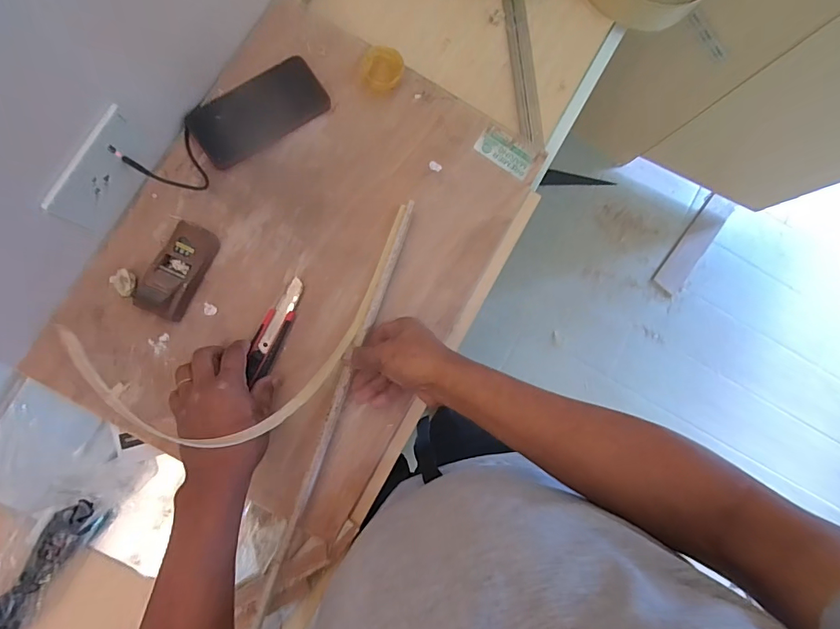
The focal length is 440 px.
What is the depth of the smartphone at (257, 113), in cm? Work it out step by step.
Edge pixels: (198, 145), (319, 81)
Physical size across the view ≈ 16.3 cm
Apparent size = sqrt((319 - 198)^2 + (145 - 81)^2) = 137 px
Depth = focal length * physical size / apparent size = 440 * 16.3 / 137 = 52.4 cm
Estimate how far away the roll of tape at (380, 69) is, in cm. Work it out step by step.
Edge pixels: (383, 45), (383, 92)
Physical size across the view ≈ 5.8 cm
Apparent size = 92 - 45 = 47 px
Depth = focal length * physical size / apparent size = 440 * 5.8 / 47 = 54.3 cm
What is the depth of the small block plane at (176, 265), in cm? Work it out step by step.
Edge pixels: (199, 226), (152, 312)
Physical size across the view ≈ 10.8 cm
Apparent size = sqrt((199 - 152)^2 + (312 - 226)^2) = 98 px
Depth = focal length * physical size / apparent size = 440 * 10.8 / 98 = 48.5 cm
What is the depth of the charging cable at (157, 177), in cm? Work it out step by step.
Edge pixels: (108, 145), (209, 186)
Physical size across the view ≈ 11.8 cm
Apparent size = sqrt((209 - 108)^2 + (186 - 145)^2) = 109 px
Depth = focal length * physical size / apparent size = 440 * 11.8 / 109 = 47.6 cm
